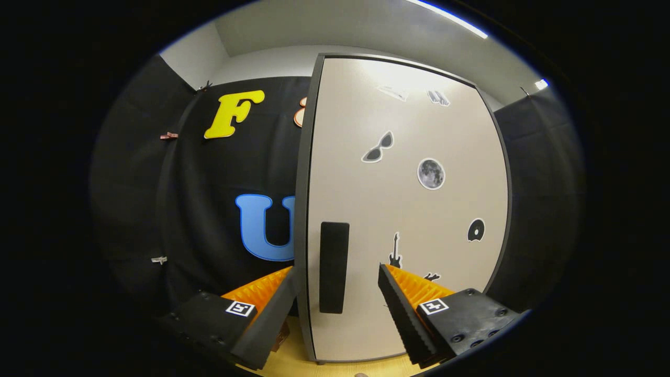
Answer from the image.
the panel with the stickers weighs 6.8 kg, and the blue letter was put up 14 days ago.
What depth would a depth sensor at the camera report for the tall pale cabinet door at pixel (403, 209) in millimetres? 200 millimetres
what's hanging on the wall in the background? black cloth or curtain
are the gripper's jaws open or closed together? the jaws are open, with a gap between them.
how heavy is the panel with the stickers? 6.8 kg
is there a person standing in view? no
